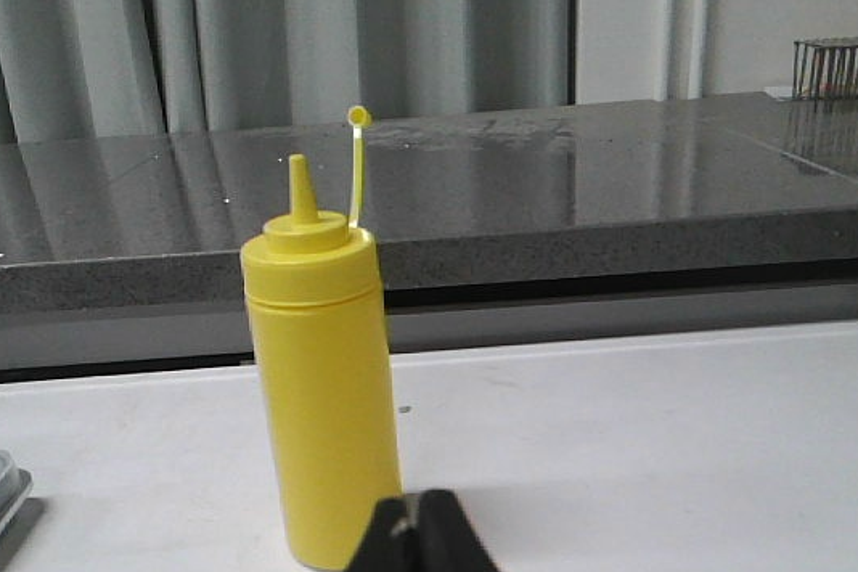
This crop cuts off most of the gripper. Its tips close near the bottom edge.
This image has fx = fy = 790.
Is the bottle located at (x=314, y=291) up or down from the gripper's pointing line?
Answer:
Down
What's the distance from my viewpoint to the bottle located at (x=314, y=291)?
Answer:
About 33.4 cm
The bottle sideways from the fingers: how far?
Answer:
4.7 cm left
